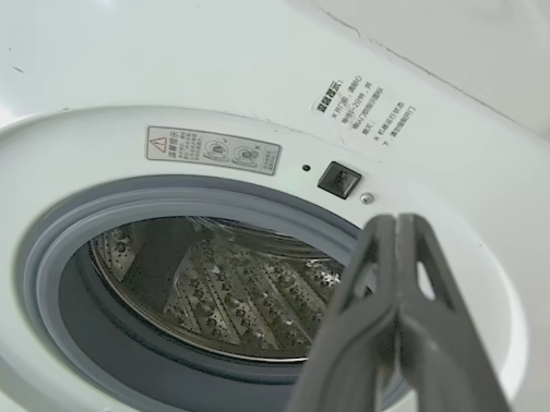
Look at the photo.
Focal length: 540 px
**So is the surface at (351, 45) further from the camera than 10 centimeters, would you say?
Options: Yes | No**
Yes

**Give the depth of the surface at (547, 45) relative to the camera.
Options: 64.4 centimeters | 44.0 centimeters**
44.0 centimeters

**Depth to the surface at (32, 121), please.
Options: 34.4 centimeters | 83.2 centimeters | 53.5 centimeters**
34.4 centimeters

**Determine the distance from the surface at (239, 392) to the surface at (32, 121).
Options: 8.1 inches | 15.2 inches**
15.2 inches

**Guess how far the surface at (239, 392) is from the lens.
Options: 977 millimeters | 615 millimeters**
615 millimeters

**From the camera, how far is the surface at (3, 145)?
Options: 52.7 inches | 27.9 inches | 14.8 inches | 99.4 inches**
14.8 inches

